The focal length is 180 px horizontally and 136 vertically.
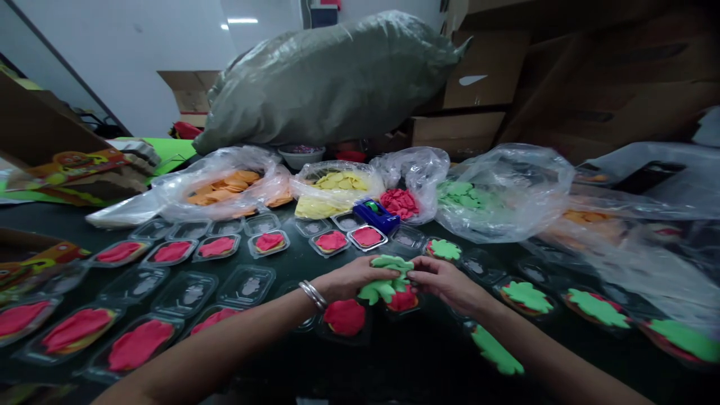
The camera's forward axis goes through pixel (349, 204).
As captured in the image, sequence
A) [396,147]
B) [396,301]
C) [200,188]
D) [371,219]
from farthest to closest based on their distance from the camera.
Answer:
1. [396,147]
2. [200,188]
3. [371,219]
4. [396,301]

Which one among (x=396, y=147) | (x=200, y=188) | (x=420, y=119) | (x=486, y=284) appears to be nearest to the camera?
(x=486, y=284)

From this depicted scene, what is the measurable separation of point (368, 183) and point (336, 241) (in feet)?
0.94

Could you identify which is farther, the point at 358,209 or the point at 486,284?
the point at 358,209

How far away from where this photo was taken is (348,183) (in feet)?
2.38

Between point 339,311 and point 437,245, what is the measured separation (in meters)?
0.29

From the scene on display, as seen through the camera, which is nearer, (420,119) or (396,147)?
(420,119)

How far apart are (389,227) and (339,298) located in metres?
0.27

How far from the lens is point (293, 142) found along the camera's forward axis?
2.957ft

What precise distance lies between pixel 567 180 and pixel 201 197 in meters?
1.04

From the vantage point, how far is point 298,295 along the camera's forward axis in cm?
24.8

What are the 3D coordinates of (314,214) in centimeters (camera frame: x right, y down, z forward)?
(-11.0, 4.0, 55.9)

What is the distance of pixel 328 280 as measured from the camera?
0.27 m

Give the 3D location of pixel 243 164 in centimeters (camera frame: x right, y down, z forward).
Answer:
(-43.5, -21.9, 73.3)

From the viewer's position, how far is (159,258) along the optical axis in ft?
1.31

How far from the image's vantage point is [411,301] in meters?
0.32

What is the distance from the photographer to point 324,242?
45.3 cm

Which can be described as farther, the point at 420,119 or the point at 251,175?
the point at 420,119

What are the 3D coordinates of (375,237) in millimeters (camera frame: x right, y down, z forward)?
(67, 114, 467)

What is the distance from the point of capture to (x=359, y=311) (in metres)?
0.31

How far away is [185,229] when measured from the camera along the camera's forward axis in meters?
0.52

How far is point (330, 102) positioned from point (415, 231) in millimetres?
742

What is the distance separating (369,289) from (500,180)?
51.0 cm
